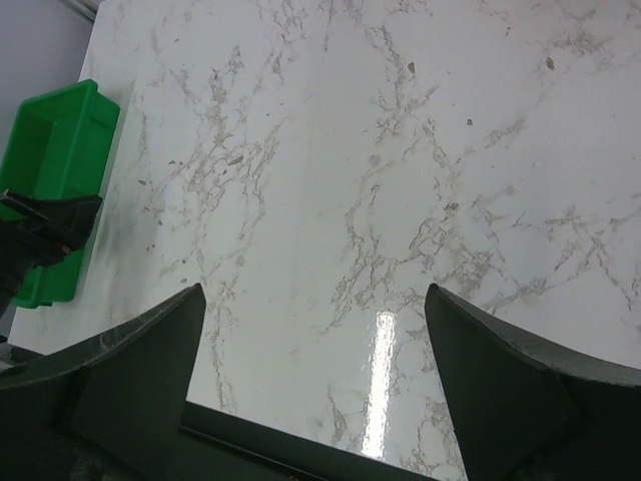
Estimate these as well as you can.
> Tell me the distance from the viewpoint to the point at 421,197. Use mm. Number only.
371
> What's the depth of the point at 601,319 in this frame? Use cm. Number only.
28.2
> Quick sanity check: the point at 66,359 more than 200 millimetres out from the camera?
No.
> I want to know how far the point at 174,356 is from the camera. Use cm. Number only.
11.8
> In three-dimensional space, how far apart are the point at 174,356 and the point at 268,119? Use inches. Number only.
16.5
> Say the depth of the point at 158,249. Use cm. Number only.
54.2
